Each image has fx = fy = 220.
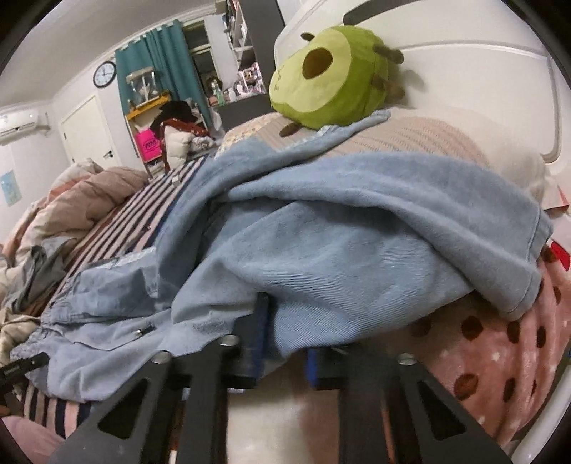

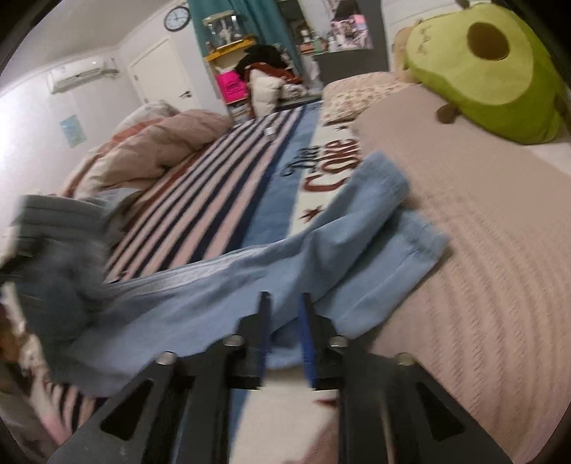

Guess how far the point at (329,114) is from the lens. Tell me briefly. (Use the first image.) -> Somewhere near 35.8 centimetres.
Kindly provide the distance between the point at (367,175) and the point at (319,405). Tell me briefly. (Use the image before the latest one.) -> Looks like 13.8 centimetres.
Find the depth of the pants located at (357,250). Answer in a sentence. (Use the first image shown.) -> The pants located at (357,250) sit about 9.4 centimetres away.
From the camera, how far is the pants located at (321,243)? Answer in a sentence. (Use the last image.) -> It's roughly 17.6 centimetres from the lens.
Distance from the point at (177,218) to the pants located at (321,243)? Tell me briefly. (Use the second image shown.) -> 39.6 centimetres
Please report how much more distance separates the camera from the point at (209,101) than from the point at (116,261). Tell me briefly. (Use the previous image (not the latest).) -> Close to 196.1 centimetres.
